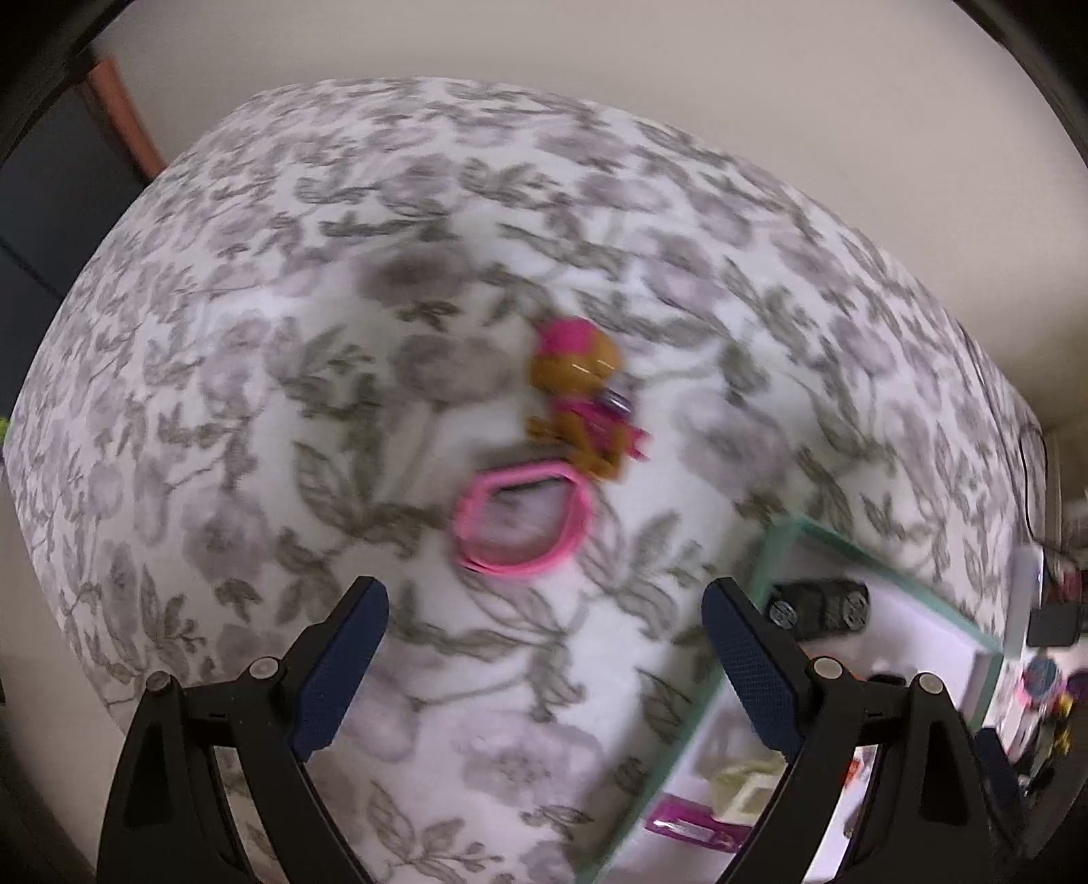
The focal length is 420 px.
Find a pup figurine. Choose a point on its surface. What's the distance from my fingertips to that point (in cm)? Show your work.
Where the fingertips would meet: at (541, 575), depth ≈ 13.1 cm
Pup figurine: at (576, 360), depth ≈ 18.6 cm
Forward = object depth - fingertip depth = 18.6 - 13.1 = 5.5 cm
Right of the fingertips ≈ 1.6 cm
Down from the fingertips ≈ -8.3 cm
Total distance = √(forward² + right² + down²) = √(5.5² + 1.6² + (-8.3)²) = 10.1 cm
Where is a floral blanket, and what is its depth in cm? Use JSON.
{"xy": [266, 394], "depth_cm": 21.1}
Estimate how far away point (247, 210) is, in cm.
25.6
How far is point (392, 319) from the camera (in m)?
0.23
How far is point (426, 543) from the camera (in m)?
0.20
